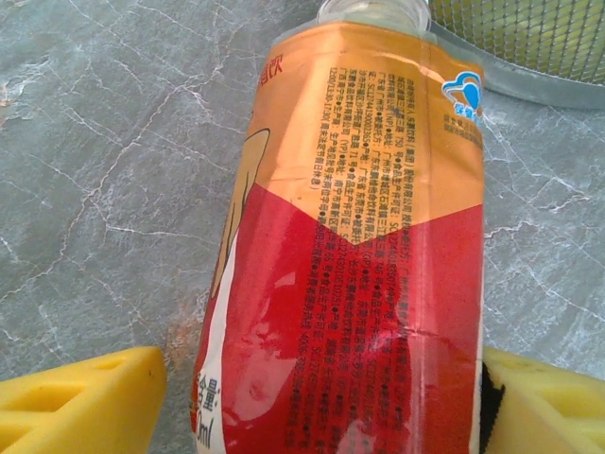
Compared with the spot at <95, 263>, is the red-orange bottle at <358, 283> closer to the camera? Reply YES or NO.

YES

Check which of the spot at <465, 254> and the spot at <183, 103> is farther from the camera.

the spot at <183, 103>

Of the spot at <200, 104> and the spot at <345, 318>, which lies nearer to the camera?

the spot at <345, 318>

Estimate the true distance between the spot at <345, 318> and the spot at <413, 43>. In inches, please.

2.3 inches

